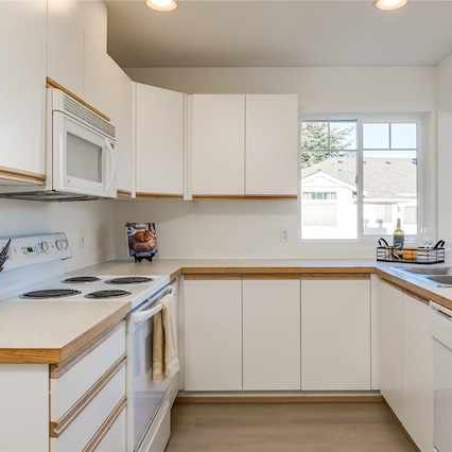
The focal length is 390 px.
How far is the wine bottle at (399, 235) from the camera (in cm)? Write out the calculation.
Opposite edges: (399, 217), (399, 249)
Actual size ≈ 23.9 cm
Size in the image = 249 − 217 = 32 px
Distance from the camera = focal length × actual size / size in the image = 390 × 23.9 / 32 = 291.3 cm
